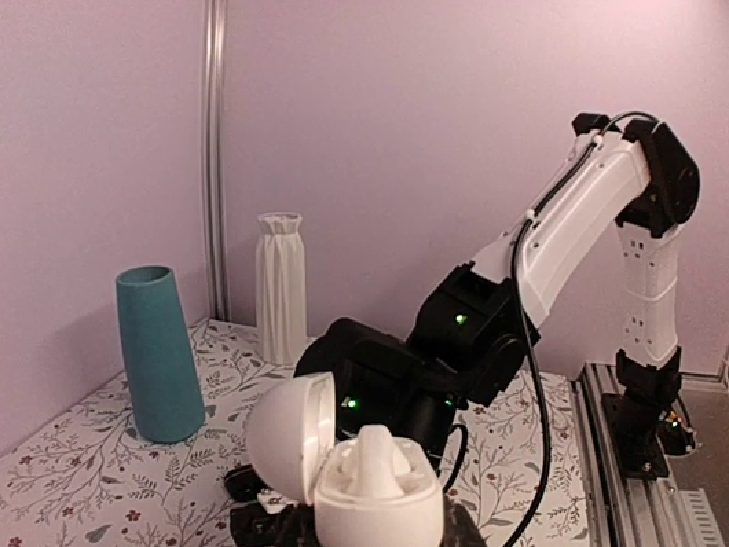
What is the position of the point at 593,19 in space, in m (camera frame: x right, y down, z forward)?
(0.363, -0.410, 0.615)

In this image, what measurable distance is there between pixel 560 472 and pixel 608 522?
0.095 metres

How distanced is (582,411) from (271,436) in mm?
667

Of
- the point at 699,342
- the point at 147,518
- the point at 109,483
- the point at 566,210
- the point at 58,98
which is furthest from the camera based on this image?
the point at 699,342

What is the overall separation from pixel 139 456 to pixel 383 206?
554 mm

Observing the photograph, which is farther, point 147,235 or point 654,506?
point 147,235

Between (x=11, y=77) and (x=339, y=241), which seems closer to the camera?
(x=11, y=77)

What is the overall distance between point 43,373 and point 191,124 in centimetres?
51.1

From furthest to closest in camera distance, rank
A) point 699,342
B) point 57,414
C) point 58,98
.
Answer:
1. point 699,342
2. point 57,414
3. point 58,98

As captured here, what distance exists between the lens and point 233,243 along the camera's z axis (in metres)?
0.921

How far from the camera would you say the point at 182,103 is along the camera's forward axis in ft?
2.522

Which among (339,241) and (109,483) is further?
(339,241)

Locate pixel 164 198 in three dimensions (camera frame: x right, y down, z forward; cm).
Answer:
(-35.1, -13.3, 76.7)

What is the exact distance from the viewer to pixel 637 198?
0.388 m

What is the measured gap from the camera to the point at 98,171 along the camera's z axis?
23.87 inches

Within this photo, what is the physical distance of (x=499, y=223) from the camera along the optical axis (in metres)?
0.755

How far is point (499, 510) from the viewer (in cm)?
45.0

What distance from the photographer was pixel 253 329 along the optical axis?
2.890ft

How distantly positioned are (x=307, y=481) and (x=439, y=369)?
8.59 inches

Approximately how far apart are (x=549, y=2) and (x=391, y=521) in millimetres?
791

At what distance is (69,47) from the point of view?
0.504 meters

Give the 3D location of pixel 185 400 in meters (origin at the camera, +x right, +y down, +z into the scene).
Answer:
(-0.225, 0.157, 0.541)

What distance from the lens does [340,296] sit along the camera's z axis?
34.69 inches
